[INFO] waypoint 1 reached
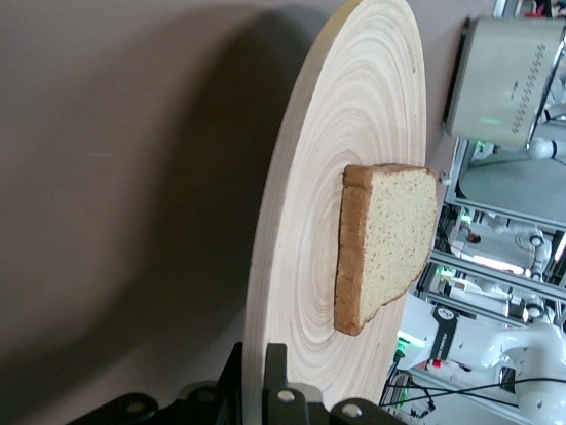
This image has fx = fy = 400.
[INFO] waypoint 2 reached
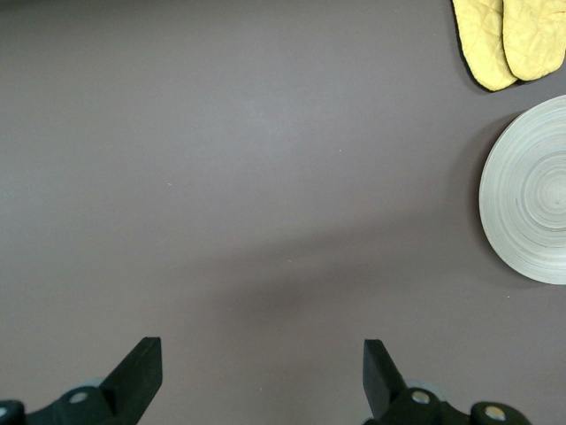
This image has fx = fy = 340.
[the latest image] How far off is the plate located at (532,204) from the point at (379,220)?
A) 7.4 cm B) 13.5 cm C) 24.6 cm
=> C
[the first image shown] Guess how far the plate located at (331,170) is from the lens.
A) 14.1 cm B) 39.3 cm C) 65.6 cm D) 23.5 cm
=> D
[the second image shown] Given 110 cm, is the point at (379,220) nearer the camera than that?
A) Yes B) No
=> A
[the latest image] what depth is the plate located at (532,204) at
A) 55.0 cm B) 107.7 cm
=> A
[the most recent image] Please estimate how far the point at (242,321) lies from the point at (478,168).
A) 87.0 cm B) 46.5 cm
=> B
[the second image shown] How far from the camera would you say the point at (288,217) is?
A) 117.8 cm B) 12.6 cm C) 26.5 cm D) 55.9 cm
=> D
